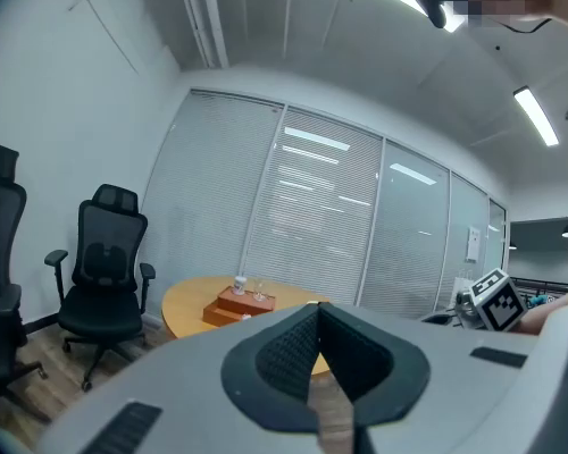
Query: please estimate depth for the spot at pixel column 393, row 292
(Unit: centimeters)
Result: Around 144.6 cm.
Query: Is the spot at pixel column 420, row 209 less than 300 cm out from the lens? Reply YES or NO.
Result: YES.
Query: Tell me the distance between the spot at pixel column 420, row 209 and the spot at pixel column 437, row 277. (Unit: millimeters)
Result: Around 833 mm.
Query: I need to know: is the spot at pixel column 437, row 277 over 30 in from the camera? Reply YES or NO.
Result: YES.
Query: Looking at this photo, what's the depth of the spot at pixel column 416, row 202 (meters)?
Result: Around 1.471 m.
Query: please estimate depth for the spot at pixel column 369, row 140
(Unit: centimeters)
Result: Around 147.7 cm.
